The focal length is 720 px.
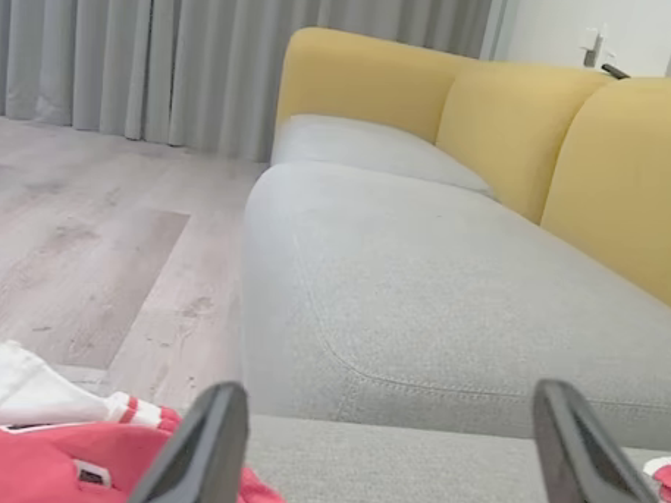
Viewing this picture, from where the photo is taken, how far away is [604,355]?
27.45 inches

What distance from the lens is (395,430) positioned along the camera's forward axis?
0.443 metres

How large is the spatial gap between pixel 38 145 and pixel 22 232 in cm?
121.8

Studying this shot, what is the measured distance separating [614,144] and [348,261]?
0.792 m

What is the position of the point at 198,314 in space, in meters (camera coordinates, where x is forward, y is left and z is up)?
(1.557, 0.290, -0.138)

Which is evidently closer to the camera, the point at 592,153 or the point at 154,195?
the point at 592,153

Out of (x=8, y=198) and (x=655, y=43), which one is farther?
(x=8, y=198)

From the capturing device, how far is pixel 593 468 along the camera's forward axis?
85mm

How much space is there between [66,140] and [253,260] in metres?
2.379

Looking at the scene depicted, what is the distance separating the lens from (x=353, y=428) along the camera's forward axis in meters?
0.438

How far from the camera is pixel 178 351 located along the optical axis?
1.362 metres

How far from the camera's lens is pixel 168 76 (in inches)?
141.25

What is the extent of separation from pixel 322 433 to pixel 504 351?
29.5 cm

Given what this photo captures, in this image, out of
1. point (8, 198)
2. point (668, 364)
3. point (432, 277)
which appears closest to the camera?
point (668, 364)

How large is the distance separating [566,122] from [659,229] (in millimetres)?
591

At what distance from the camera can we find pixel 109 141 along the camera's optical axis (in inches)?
136.02

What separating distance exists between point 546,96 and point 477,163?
1.435 ft

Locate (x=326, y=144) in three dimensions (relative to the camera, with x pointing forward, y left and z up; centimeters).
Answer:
(202.6, 2.0, 28.7)

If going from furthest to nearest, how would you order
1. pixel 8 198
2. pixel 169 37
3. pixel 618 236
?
pixel 169 37 → pixel 8 198 → pixel 618 236

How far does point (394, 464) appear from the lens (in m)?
0.388

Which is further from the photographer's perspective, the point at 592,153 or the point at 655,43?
the point at 655,43

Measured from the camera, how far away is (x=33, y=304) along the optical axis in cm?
146.9

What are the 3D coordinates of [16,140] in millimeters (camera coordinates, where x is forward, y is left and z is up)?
(3042, 1274, 438)
